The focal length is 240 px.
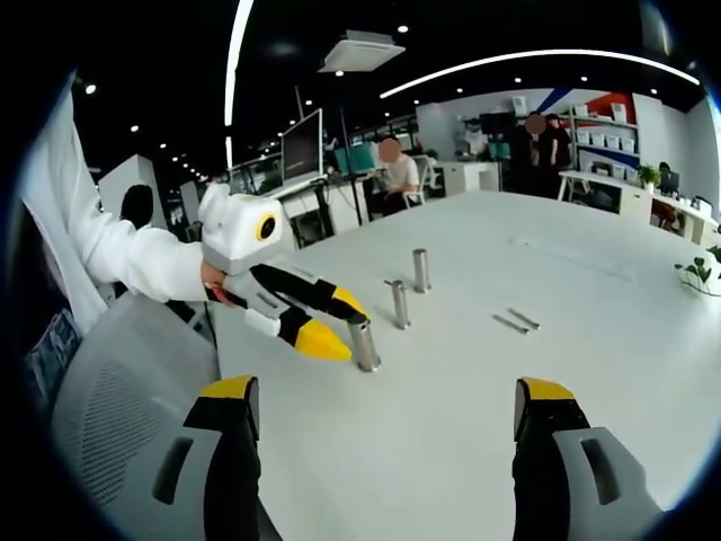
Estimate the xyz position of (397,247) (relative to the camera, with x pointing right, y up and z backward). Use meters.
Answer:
(0.052, 0.064, -0.535)

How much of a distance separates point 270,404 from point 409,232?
0.515 metres

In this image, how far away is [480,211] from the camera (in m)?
0.705

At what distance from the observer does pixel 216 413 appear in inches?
2.52

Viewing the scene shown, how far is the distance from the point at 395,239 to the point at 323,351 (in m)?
0.436

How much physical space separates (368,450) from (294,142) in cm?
98.0

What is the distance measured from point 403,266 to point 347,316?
224 millimetres

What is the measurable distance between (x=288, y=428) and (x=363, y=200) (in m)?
2.260

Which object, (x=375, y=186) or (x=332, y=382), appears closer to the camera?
(x=332, y=382)

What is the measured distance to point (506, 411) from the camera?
0.520 feet

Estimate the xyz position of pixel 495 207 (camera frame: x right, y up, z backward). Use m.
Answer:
(0.416, 0.234, -0.727)

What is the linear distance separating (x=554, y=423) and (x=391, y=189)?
2.427 meters

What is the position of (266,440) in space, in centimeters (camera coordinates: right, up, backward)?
(-10.1, -15.3, -16.9)

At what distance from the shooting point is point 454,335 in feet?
0.855

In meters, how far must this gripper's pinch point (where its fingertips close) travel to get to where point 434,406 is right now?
0.093

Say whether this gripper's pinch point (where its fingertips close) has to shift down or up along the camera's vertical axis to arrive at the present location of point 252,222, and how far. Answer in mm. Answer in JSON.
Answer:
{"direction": "up", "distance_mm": 107}

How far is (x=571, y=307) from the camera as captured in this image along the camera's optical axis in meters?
0.243

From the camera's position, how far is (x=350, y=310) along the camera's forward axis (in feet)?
0.783

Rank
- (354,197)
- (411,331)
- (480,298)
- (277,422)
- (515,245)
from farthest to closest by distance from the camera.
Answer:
(354,197) > (515,245) > (480,298) > (411,331) > (277,422)

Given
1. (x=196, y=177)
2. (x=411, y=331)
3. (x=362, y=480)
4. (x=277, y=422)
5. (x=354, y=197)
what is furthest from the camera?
(x=196, y=177)

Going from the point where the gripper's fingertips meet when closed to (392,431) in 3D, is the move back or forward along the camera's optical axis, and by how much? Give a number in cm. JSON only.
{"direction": "forward", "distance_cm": 4.4}

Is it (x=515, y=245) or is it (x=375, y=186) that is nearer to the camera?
(x=515, y=245)

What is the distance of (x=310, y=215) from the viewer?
2.538m

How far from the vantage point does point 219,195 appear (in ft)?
0.536

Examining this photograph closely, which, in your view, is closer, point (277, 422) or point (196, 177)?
point (277, 422)

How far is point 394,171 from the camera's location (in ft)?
7.245

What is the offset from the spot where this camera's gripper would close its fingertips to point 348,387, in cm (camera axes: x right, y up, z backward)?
(-2.9, -4.9, -9.6)
